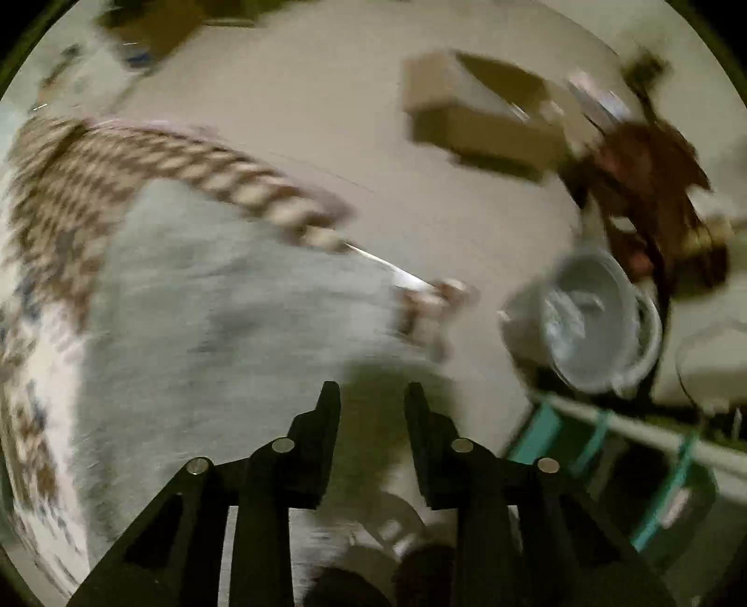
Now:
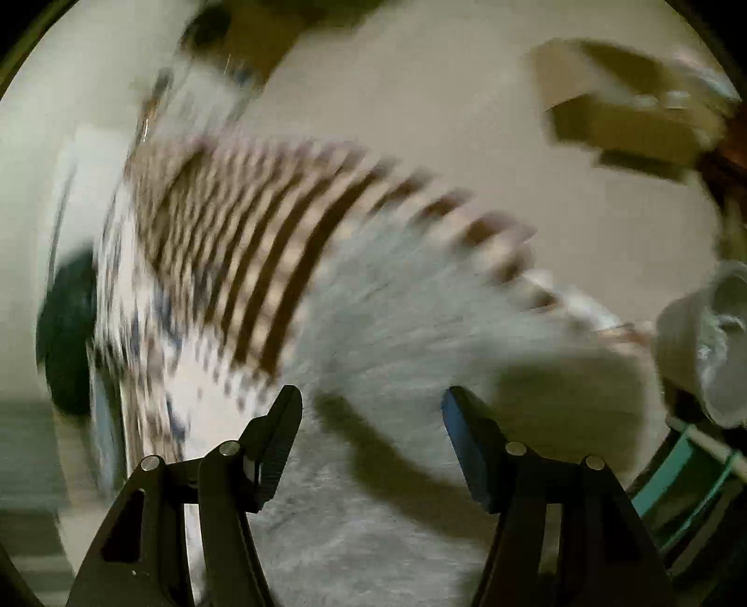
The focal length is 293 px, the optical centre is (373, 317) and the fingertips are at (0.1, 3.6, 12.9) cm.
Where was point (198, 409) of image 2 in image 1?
[51, 389]
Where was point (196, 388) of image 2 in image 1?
[48, 368]
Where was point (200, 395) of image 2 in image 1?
[51, 374]
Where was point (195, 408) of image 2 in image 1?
[48, 389]
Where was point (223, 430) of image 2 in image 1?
[69, 407]
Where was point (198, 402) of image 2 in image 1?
[50, 382]
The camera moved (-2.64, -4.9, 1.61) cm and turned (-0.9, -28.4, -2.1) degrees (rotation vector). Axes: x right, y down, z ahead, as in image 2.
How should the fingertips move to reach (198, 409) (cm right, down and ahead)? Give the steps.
Match in image 1: (51, 389)
Lens distortion: too large to triangulate
Estimated depth ≈ 22.9 cm
Right of the camera ≈ -16.5 cm
Down from the camera ≈ 8.7 cm
Offset = (right, down, depth) − fingertips = (-16.5, 8.7, 22.9) − (0.1, 3.6, 12.9) = (-16.6, 5.1, 10.0) cm
Is that point where the fingertips would close? no
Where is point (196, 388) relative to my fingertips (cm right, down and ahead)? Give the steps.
Match in image 1: (48, 368)
Lens distortion: too large to triangulate
Estimated depth ≈ 23.2 cm
Right of the camera ≈ -16.7 cm
Down from the camera ≈ 6.7 cm
Offset = (right, down, depth) − fingertips = (-16.7, 6.7, 23.2) − (0.1, 3.6, 12.9) = (-16.8, 3.1, 10.3) cm
Is that point where the fingertips would close? no
